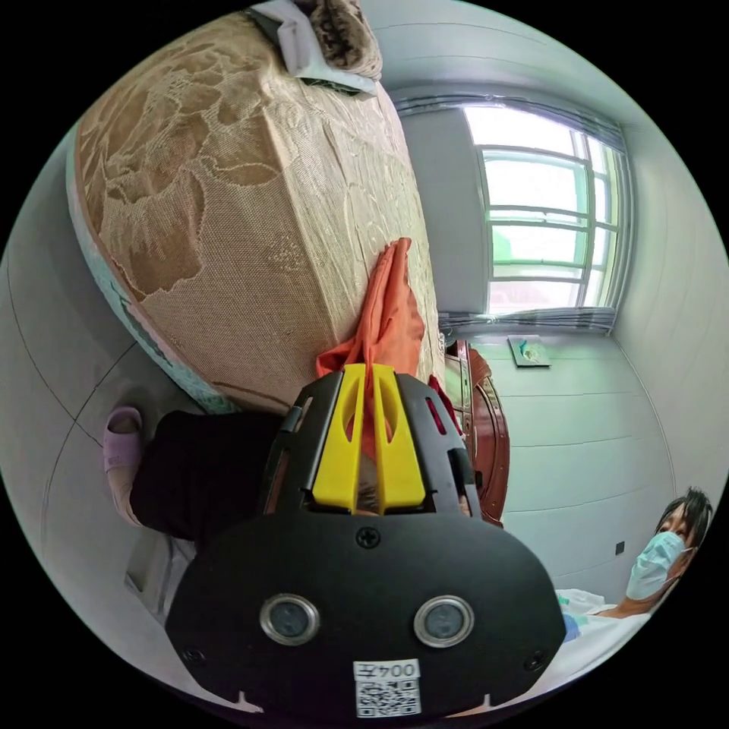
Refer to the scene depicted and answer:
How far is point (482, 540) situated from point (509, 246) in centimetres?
335.3

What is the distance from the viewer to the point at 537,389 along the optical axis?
7.005ft

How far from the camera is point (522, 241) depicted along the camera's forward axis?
2.112 m

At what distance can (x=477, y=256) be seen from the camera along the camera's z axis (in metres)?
2.353

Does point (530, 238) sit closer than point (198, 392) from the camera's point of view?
No

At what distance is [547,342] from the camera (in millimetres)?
2540

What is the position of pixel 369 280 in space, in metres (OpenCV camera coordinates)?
(0.000, -0.148, 0.332)

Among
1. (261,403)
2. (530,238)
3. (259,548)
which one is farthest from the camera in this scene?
(530,238)

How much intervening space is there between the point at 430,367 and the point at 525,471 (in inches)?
59.04

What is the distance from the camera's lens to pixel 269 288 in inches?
6.61

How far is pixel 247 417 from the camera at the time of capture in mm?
284

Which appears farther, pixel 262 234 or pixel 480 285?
pixel 480 285

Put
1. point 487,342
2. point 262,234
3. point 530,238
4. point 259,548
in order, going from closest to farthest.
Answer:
point 259,548 → point 262,234 → point 530,238 → point 487,342

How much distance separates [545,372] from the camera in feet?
7.357

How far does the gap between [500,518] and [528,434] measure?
37.32 inches

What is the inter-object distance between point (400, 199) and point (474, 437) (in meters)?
1.915

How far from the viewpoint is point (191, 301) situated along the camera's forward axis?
5.75 inches

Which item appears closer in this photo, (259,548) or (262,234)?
(259,548)

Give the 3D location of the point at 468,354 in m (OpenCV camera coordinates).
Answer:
(1.303, -0.224, 2.626)

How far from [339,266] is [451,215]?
2.728m

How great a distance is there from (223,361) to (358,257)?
21.9 centimetres

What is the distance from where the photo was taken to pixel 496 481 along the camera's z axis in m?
1.570

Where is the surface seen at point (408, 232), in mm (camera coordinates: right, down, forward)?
(164, -573, 773)
